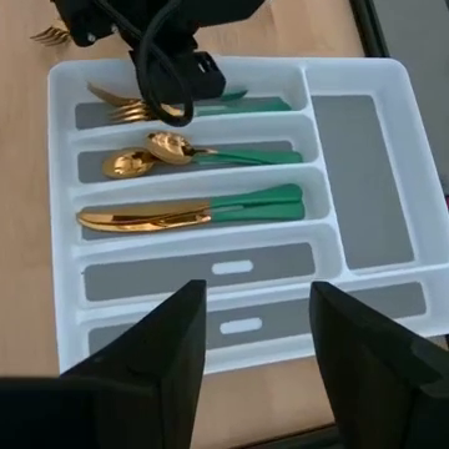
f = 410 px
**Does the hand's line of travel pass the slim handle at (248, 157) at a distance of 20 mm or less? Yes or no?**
no

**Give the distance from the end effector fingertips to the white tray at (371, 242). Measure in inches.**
About 14.3 in straight-line.

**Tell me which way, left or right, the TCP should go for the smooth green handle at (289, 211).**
Pretty sure it's right.

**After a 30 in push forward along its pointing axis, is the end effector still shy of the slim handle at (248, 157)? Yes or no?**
no

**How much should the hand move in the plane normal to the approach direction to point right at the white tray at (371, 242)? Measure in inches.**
To center the white tray at (371, 242) on the tool axis, the gripper moves 6.0 in to the right and 4.5 in down.

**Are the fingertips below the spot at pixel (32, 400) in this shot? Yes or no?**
No.

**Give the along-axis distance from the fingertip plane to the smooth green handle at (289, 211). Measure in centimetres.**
That'd be 30.7 cm.

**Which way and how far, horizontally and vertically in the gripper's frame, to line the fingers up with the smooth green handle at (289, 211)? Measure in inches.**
It's 2.4 in to the right and 3.1 in down.

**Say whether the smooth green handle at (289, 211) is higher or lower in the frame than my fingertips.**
In the frame, the smooth green handle at (289, 211) appears higher than the fingertips.

